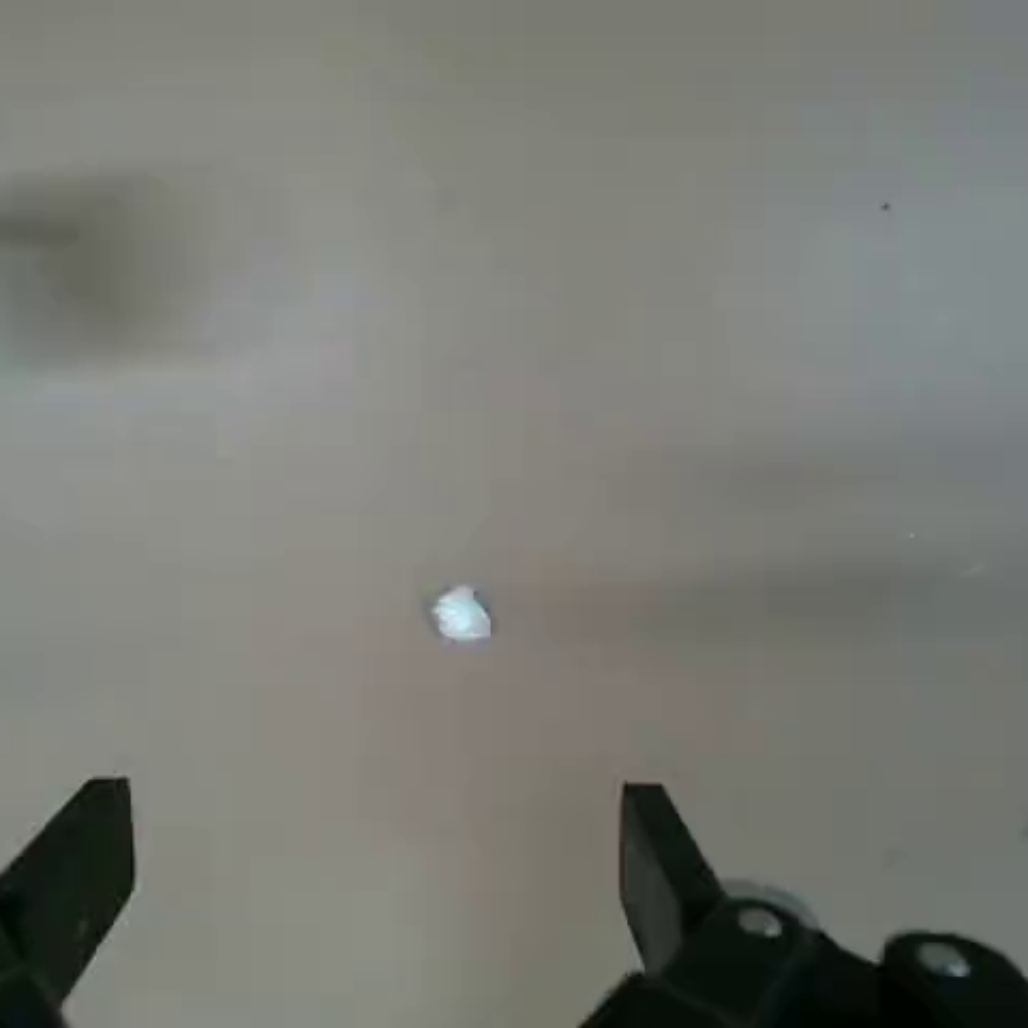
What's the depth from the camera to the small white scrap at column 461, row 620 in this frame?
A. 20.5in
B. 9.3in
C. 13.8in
A
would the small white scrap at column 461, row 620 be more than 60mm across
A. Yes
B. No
B
